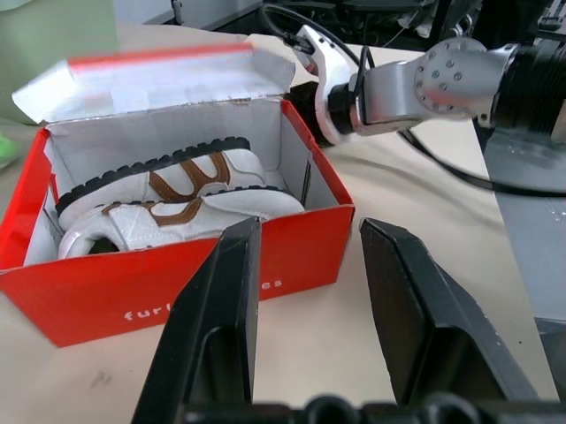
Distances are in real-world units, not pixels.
What's the distance between pixel (363,61) and pixel (93,314)? Reply in plain English.
They're about 29 centimetres apart.
What's the length of the vector from pixel (127,243) to pixel (201,134)? Reply in plain English.
Looks like 14 centimetres.
In this photo, does pixel (127,243) lie less than 12 centimetres from the point the shot was taken from? (yes/no)
no
Depth to pixel (404,273), please. Reply in plain English.
That's 7 centimetres.
